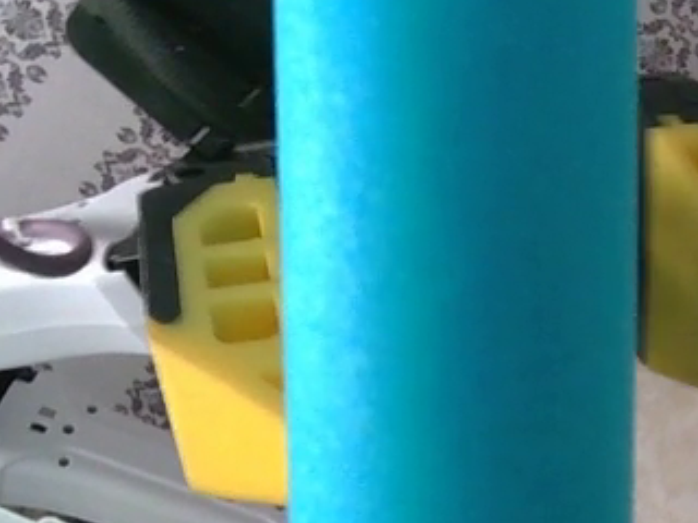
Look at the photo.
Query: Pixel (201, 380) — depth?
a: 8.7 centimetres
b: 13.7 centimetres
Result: b
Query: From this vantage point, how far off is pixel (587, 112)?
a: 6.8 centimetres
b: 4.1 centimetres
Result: b
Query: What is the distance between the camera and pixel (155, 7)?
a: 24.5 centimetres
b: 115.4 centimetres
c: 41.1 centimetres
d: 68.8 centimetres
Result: a
